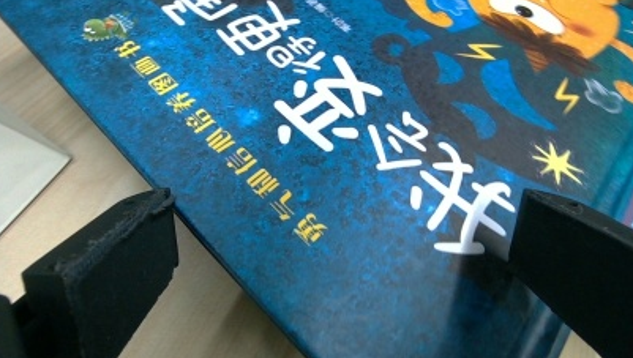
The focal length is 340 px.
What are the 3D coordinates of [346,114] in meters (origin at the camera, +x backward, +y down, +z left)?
(-0.107, -0.020, -0.009)

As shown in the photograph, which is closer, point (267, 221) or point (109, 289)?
point (109, 289)

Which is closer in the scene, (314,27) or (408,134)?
(408,134)

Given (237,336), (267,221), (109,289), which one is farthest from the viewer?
(237,336)

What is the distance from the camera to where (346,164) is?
0.10 meters

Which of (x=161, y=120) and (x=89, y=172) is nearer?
(x=161, y=120)

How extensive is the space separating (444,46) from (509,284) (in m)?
0.10

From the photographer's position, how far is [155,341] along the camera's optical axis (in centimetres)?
11.6

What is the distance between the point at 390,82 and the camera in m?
0.12

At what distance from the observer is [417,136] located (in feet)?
0.35

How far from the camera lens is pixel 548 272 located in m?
0.08

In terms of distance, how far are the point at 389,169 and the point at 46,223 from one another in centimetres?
12.8

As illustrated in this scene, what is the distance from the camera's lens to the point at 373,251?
8.7cm

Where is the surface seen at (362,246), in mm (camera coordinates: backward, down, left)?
(-87, 17, -12)

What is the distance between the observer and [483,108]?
0.394 ft

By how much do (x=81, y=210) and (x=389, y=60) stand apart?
0.433 ft

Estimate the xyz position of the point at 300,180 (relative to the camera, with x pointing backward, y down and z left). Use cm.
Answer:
(-9.4, 0.0, 0.4)

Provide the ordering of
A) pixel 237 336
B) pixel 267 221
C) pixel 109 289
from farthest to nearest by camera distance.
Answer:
pixel 237 336 → pixel 267 221 → pixel 109 289

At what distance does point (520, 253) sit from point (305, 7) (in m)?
0.12

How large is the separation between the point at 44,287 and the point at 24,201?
106 millimetres

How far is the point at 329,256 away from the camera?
0.278 ft

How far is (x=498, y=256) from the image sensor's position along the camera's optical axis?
9.0 centimetres
